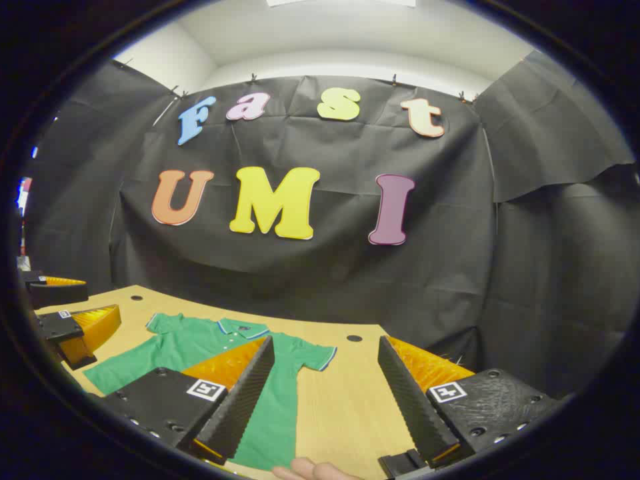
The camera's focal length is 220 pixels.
### If I drew a straight line from the spot at pixel (319,367) to the spot at pixel (357,371), how long would it be in cm? Digits only.
10.0

### If I drew a straight line from the spot at pixel (463,115) to the spot at pixel (319,234), how long would it be in cm? Digits only.
103.7

### If I drew a straight line from the spot at pixel (183,177) to the spot at pixel (417,161), how long would it be in cm? Digits only.
105.3

